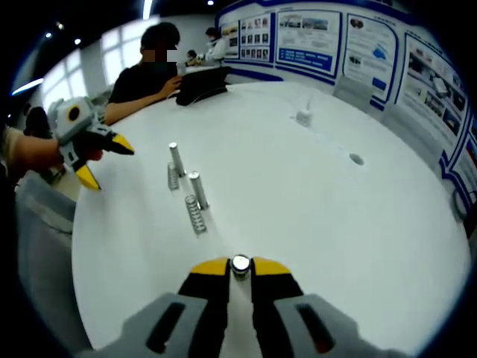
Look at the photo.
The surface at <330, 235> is 0.000 m above the table.
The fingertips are 0.035 m off the table.
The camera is 0.169 m above the table.
